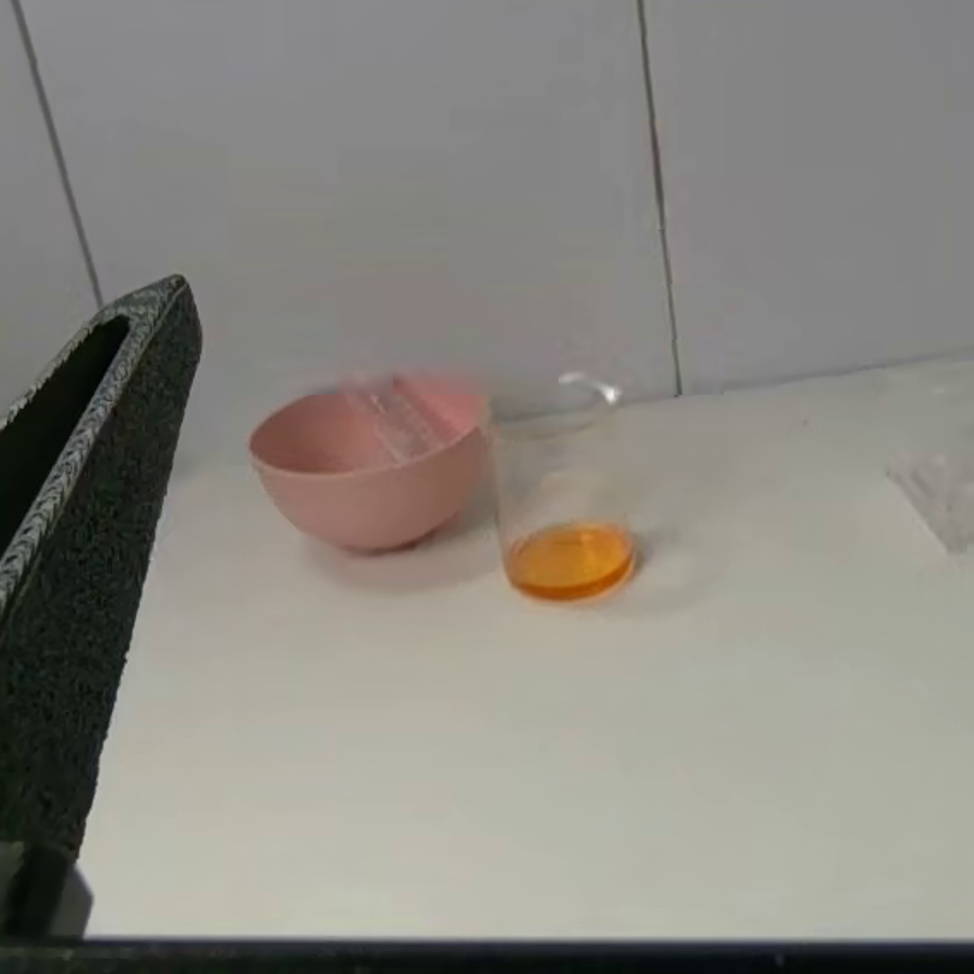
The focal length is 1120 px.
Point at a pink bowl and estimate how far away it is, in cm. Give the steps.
Location: (371, 502)
Edge pixels: (266, 489), (486, 443)
Span in pixels = sqrt((486 - 266)^2 + (489 - 443)^2) = 225 px
Actual span: about 12.9 cm
Distance from the camera = focal length * actual span / span in pixels = 1120 * 12.9 / 225 = 64.2 cm
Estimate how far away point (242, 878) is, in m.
0.455
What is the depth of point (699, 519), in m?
0.656
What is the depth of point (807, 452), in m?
0.711
